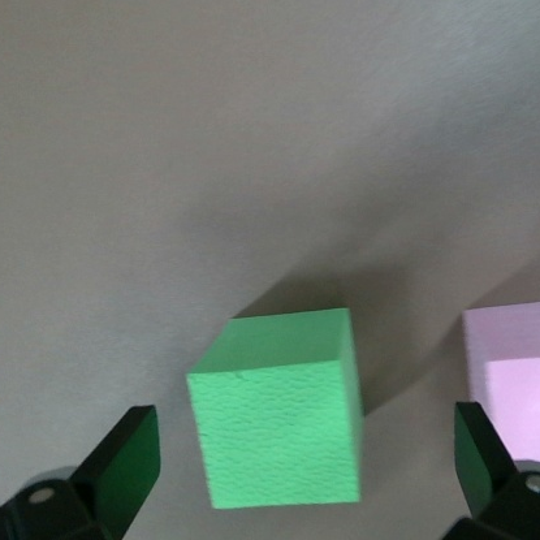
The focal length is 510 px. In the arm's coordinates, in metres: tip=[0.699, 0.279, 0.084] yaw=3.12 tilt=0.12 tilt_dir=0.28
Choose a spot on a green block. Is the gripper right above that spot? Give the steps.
Green block: pixel (275, 391)
Where the gripper would land: (319, 376)
Offset right in the picture ≈ -0.017 m
Offset up in the picture ≈ -0.006 m
Picture right, in the arm's axes = (cos(yaw), sin(yaw)) = (cos(3.12), sin(3.12)) = (-1.000, 0.022)
Picture up, in the arm's axes = (-sin(yaw), cos(yaw)) = (-0.022, -1.000)
Move = offset right × picture right + offset up × picture up = -0.017 × (-1.000, 0.022) + (-0.006) × (-0.022, -1.000) = (0.017, 0.006) m
Target = tip + move = (0.699, 0.279) + (0.017, 0.006) = (0.716, 0.285) m
Distance to move = √(0.017² + 0.006²) = 0.018 m
Lined up (within 0.02 m)? 0.018 < 0.02, so yes
